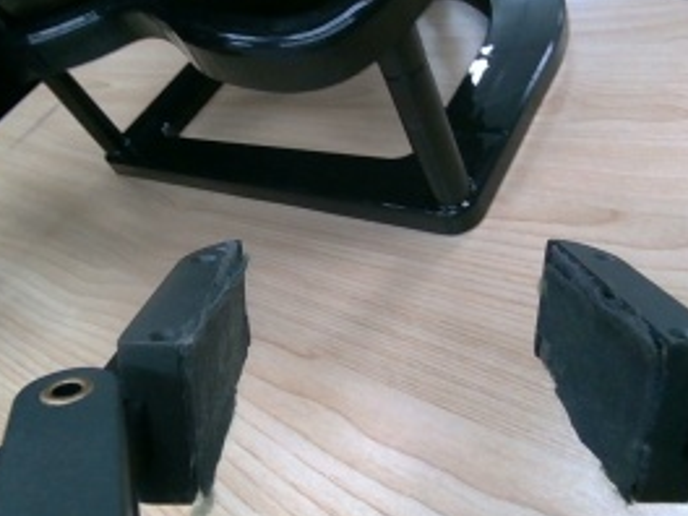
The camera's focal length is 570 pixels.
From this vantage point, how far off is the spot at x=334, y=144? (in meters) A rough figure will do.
Depth: 0.31 m.
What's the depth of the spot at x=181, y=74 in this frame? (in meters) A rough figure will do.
Estimated at 0.40 m.
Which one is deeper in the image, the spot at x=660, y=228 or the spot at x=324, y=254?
My answer is the spot at x=324, y=254.
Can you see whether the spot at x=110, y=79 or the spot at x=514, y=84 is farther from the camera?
The spot at x=110, y=79 is the more distant one.
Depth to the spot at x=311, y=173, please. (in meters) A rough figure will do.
Approximately 0.28 m.
